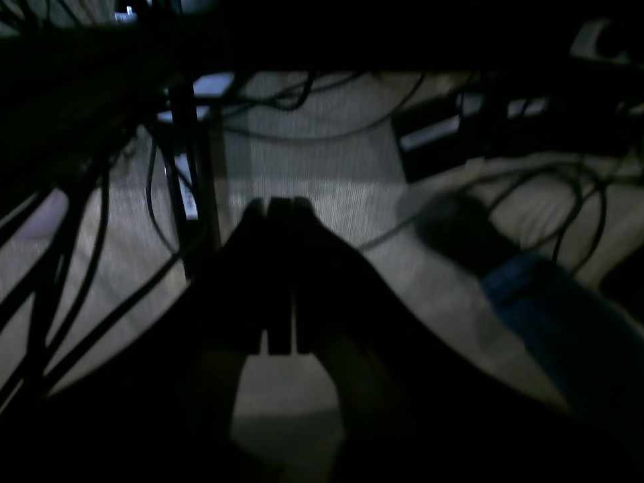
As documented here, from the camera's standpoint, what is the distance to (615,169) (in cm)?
64.3

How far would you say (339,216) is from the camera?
2.093 ft

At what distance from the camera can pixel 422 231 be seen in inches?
26.34

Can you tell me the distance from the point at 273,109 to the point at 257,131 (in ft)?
0.132

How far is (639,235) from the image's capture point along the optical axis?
2.357ft

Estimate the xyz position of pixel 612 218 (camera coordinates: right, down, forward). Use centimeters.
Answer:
(53.7, -4.3, 69.4)

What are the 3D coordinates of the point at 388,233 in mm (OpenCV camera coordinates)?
(118, -15, 664)

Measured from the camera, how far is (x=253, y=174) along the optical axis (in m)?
0.585

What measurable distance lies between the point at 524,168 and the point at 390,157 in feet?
0.765

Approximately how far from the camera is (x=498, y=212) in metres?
0.663

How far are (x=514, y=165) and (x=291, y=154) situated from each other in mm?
371

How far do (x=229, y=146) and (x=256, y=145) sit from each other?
0.042m

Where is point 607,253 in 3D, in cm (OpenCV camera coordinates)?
(55.6, 2.4, 73.3)

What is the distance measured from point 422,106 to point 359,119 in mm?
95

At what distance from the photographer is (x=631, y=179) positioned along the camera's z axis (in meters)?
0.655

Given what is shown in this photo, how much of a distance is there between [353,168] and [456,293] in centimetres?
34.8

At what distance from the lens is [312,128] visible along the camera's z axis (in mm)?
561

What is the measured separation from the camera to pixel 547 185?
25.49 inches
